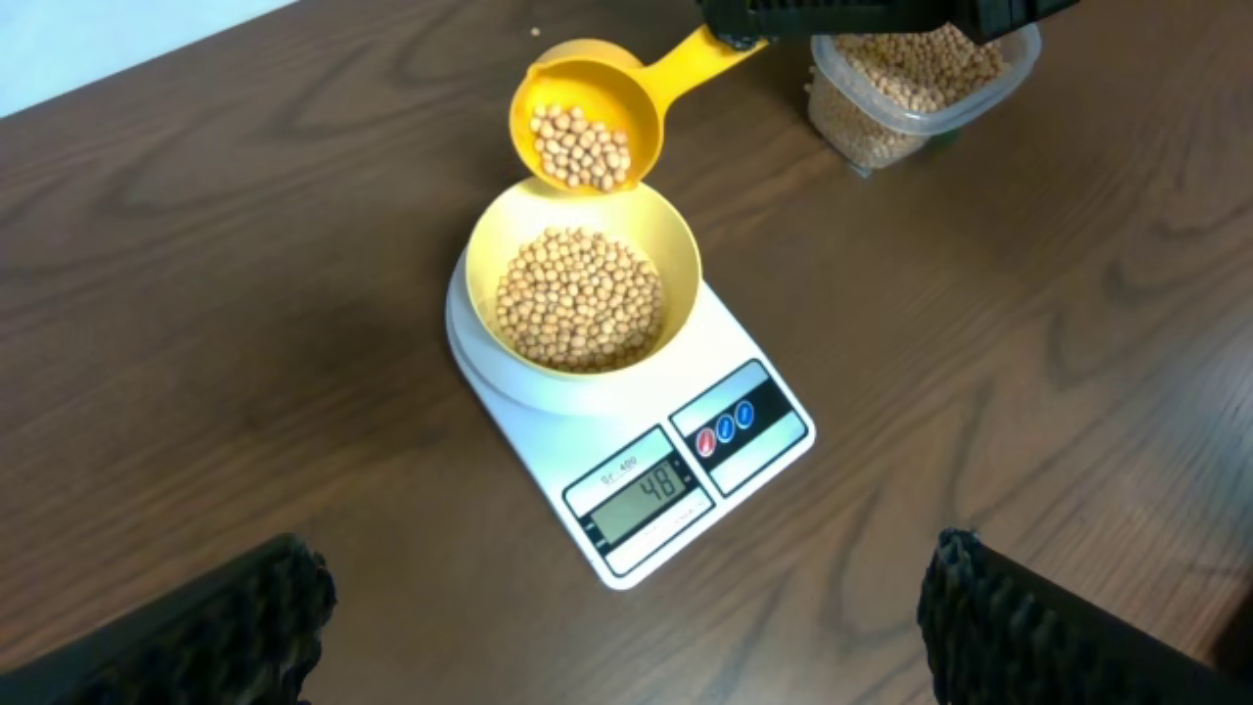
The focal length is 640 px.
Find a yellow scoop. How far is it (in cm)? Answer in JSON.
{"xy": [584, 75], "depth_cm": 25.8}
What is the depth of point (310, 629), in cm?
9.5
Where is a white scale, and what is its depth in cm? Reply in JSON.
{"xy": [650, 449], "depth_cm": 35.4}
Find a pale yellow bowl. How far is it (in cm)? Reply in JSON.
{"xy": [633, 214], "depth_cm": 35.1}
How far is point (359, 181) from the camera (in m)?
0.423
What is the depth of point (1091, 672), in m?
0.067
